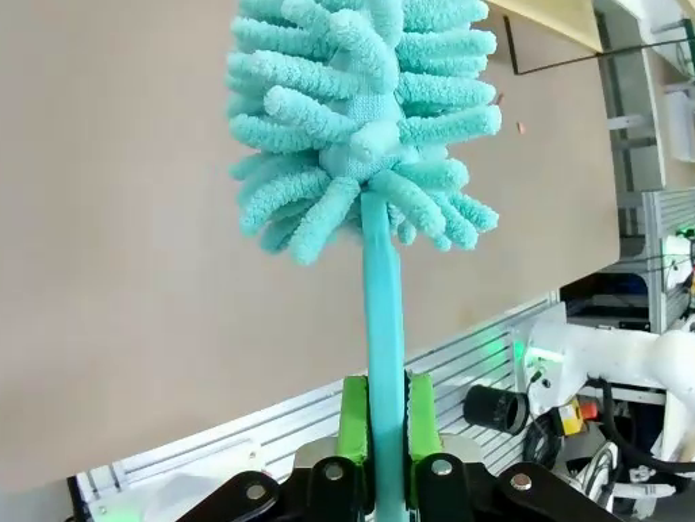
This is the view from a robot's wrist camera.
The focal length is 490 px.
Judging by eye, the teal fluffy duster at 361,95 is 11 centimetres from the camera.
Judging by eye, pixel 445,352 is 86 centimetres from the camera.
Judging by eye, pixel 633,298 is 241 centimetres from the camera.
Judging by eye, pixel 573,133 is 88 centimetres from the camera.
Judging by eye, pixel 376,31 is 11 centimetres from the camera.
Judging by eye, pixel 61,469 is 34 centimetres from the camera.
Of pixel 30,513 and pixel 96,276, the more distant from the viewpoint is pixel 30,513.
